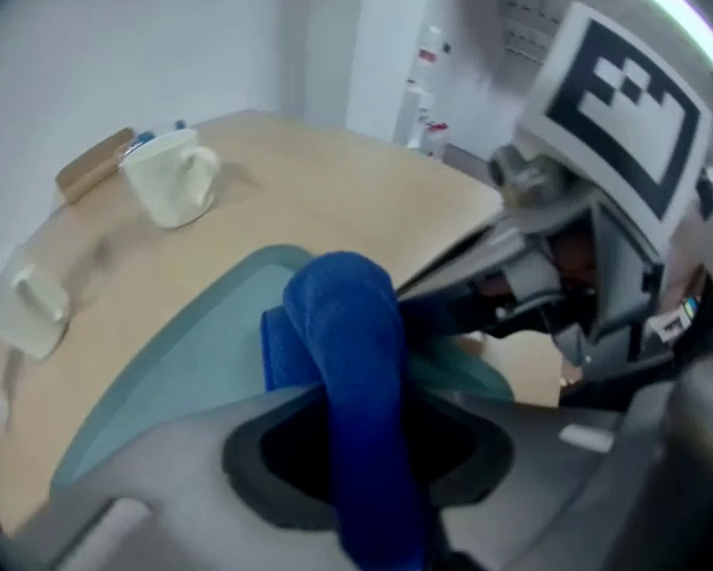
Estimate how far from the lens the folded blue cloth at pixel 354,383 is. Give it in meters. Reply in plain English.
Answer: Seen from the camera, the folded blue cloth at pixel 354,383 lies at a depth of 0.083 m.
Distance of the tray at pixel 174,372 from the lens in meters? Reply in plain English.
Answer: The image puts the tray at pixel 174,372 at a depth of 0.105 m.
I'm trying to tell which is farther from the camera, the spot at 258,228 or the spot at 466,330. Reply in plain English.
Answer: Checking the spot at 258,228 against the spot at 466,330, the farther from the camera turns out to be the spot at 258,228.
